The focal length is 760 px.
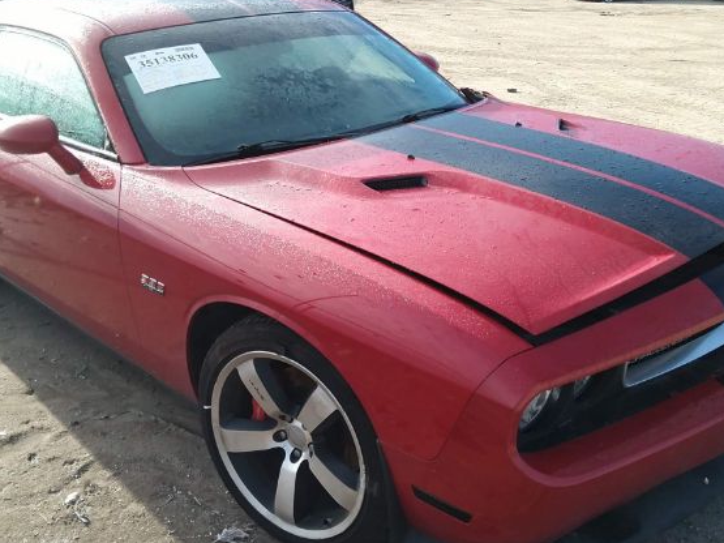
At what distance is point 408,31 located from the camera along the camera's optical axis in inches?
631

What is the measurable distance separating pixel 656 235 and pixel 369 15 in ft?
63.9

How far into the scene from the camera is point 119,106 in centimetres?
272

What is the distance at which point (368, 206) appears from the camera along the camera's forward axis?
2.22m

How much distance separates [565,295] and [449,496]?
0.56 metres

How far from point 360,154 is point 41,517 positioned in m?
1.61

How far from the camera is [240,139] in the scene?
106 inches

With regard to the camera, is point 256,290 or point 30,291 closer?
point 256,290

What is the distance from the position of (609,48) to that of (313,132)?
1188 cm

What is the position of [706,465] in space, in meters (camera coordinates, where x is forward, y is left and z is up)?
(2.24, -1.00, -0.56)

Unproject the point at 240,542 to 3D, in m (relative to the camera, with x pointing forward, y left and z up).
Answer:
(2.41, 0.38, -0.84)

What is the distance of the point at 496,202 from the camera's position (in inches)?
88.2

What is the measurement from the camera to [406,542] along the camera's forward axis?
6.67ft

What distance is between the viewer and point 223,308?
2.33m

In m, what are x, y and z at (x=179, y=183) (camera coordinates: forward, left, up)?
(2.48, 0.60, 0.29)

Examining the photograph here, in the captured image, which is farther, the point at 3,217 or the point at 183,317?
the point at 3,217

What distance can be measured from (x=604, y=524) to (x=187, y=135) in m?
1.82

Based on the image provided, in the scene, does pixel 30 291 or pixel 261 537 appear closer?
pixel 261 537

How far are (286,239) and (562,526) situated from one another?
103 cm

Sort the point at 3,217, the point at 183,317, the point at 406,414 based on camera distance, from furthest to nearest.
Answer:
1. the point at 3,217
2. the point at 183,317
3. the point at 406,414

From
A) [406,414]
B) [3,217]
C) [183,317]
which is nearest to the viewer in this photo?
[406,414]

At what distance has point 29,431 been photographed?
2.99 metres

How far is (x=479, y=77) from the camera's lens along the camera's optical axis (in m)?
10.1
